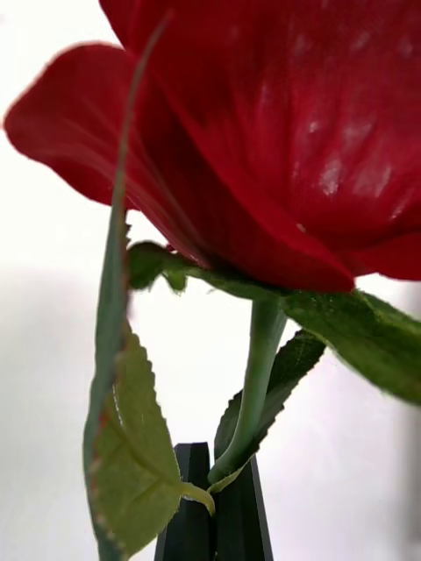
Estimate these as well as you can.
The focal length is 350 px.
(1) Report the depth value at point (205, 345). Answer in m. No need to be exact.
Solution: Looks like 0.29 meters.
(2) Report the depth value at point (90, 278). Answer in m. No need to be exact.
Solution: Looks like 0.29 meters.
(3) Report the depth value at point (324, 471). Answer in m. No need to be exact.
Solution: Looks like 0.30 meters.
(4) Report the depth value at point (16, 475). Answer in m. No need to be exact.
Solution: Looks like 0.31 meters.
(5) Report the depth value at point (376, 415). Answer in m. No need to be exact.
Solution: Looks like 0.29 meters.
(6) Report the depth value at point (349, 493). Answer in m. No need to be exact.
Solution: Looks like 0.30 meters.
